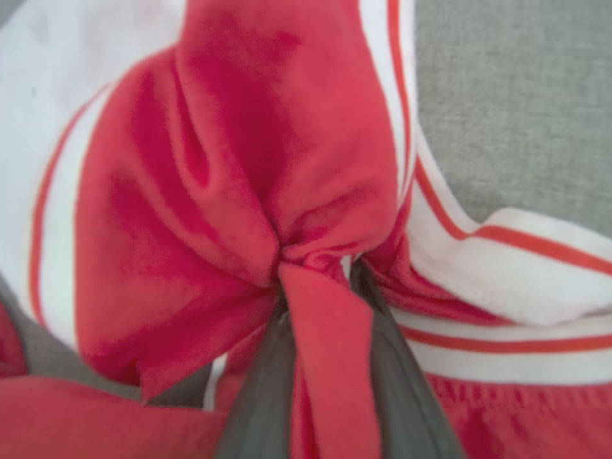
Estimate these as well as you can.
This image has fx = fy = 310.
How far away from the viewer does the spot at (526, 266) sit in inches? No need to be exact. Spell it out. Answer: Three inches
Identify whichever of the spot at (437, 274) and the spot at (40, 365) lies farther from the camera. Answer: The spot at (40, 365)
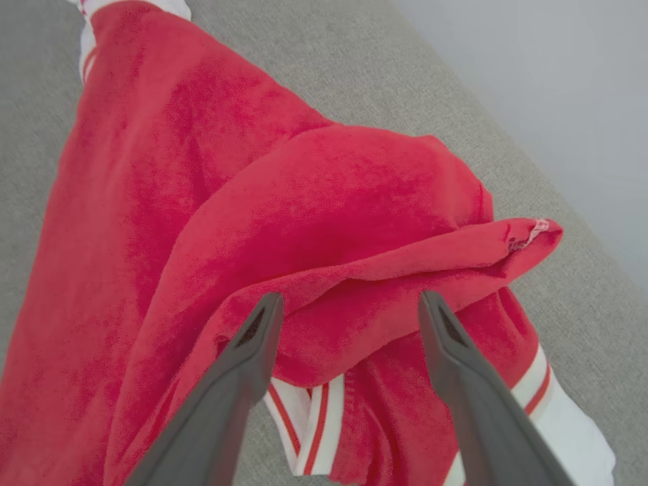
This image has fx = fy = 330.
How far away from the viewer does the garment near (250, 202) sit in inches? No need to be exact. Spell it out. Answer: Six inches
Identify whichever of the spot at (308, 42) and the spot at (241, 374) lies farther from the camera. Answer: The spot at (308, 42)
